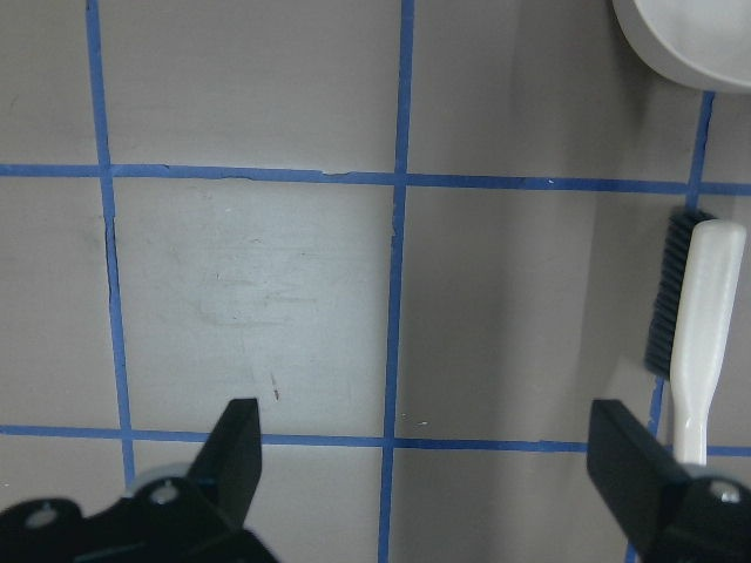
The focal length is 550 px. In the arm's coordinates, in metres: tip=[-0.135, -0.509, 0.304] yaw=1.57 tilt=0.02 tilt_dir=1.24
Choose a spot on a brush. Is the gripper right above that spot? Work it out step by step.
Brush: at (689, 327)
Spot straight below the gripper: (398, 248)
Offset right in the picture: about 0.219 m
Offset up in the picture: about -0.058 m
Picture right, in the arm's axes = (cos(yaw), sin(yaw)) = (cos(1.57), sin(1.57)) = (0.001, 1.000)
Picture up, in the arm's axes = (-sin(yaw), cos(yaw)) = (-1.000, 0.001)
Move = offset right * picture right + offset up * picture up = 0.219 * (0.001, 1.000) + (-0.058) * (-1.000, 0.001) = (0.058, 0.219) m
Target = tip + move = (-0.135, -0.509) + (0.058, 0.219) = (-0.077, -0.290) m
Distance to move = sqrt(0.058^2 + 0.219^2) = 0.227 m
Lined up (within 0.02 m)? 0.227 >= 0.02, so no
